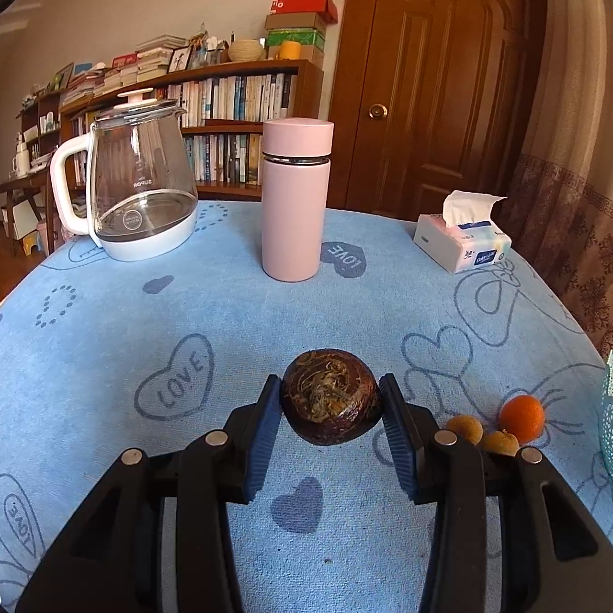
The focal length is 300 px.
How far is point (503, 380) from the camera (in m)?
0.233
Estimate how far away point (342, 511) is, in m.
0.143
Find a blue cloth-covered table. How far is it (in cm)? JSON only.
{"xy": [141, 335], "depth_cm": 21.6}
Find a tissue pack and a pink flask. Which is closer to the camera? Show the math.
Tissue pack: pixel (463, 240), depth ≈ 34.2 cm
Pink flask: pixel (295, 201), depth ≈ 25.3 cm
Comparison: 25.3 < 34.2
Closer: pink flask
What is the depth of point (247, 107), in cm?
92.6
